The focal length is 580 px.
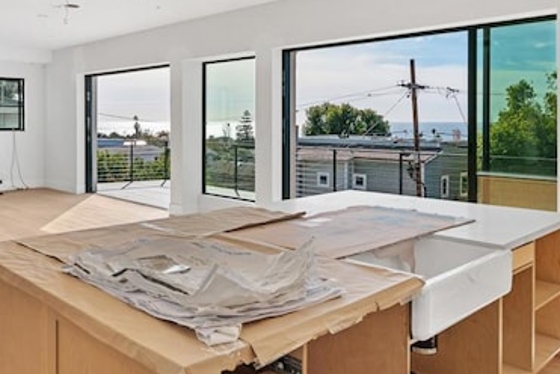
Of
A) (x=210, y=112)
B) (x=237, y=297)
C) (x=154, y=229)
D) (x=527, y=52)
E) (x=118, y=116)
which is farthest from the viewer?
(x=118, y=116)

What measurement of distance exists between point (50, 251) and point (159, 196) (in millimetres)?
7833

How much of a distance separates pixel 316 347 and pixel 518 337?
50.1 inches

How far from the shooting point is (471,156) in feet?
17.4

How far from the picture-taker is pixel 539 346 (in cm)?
321

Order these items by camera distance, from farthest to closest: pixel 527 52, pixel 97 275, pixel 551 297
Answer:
pixel 527 52 → pixel 551 297 → pixel 97 275

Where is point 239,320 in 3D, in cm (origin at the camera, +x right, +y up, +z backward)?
(-9, -30, -131)

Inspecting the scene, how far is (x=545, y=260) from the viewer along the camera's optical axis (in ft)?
10.9

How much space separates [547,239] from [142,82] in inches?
304

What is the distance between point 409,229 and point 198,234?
0.92 meters

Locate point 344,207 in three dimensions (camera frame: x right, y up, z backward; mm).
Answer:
(333, -111, -3136)

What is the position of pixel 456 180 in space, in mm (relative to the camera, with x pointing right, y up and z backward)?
(1554, 52, -5456)

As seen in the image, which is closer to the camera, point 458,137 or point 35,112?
point 458,137

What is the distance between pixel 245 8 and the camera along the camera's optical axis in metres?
6.90

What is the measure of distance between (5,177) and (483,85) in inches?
339

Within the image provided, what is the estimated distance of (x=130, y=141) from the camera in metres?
10.4

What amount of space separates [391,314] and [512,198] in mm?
3614

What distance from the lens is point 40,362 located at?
1632 millimetres

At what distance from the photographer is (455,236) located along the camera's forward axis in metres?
2.51

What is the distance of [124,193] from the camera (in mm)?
10008

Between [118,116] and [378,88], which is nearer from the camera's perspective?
[378,88]

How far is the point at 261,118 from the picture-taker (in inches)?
269

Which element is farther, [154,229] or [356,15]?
[356,15]
